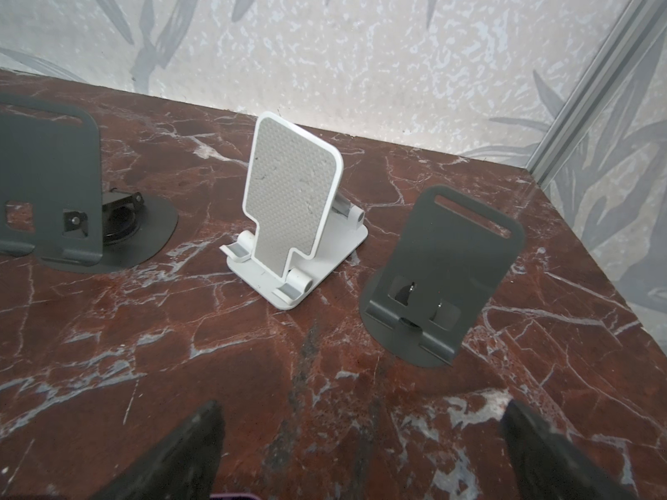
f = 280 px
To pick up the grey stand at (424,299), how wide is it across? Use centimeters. 5.8 centimeters
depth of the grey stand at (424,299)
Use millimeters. 168 millimeters
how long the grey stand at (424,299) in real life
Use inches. 4.3 inches
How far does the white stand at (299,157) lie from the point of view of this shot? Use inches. 6.5 inches
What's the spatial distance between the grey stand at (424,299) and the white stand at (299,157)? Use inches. 4.2 inches
